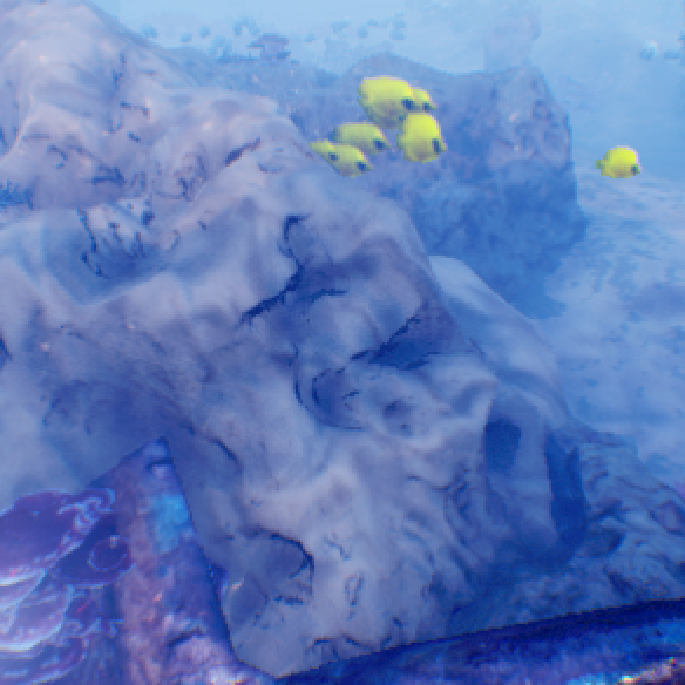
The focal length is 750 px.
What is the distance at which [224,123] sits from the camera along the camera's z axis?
358 inches

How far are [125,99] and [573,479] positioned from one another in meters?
7.64

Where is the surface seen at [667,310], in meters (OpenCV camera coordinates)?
(5.41, -0.56, 12.78)

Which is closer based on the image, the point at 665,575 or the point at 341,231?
the point at 665,575

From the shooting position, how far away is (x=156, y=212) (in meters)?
8.87

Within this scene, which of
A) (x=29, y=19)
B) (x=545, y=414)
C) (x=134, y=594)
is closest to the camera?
(x=134, y=594)

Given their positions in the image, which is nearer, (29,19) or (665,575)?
(665,575)

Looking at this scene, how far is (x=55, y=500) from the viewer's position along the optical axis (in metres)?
6.25

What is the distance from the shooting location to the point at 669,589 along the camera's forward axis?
6.17 meters

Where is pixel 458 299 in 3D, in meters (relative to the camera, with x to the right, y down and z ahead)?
(1.56, -0.62, 10.31)

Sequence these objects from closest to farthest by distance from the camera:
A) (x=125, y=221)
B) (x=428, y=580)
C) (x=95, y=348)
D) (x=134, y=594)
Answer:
(x=134, y=594) → (x=428, y=580) → (x=95, y=348) → (x=125, y=221)

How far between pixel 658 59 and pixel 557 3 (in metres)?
9.25

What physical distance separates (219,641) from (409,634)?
6.90 ft

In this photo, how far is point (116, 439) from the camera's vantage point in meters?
7.82

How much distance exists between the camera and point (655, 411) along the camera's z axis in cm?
1171

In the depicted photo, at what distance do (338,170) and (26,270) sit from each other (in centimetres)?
461

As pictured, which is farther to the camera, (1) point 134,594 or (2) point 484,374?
(2) point 484,374

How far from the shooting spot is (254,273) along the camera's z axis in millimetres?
7452

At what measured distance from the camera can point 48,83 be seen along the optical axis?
10.2 metres

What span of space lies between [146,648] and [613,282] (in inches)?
402

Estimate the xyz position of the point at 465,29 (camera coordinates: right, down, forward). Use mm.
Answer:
(5898, -15263, 36091)

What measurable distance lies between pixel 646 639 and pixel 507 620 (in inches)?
86.7

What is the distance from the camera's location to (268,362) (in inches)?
287
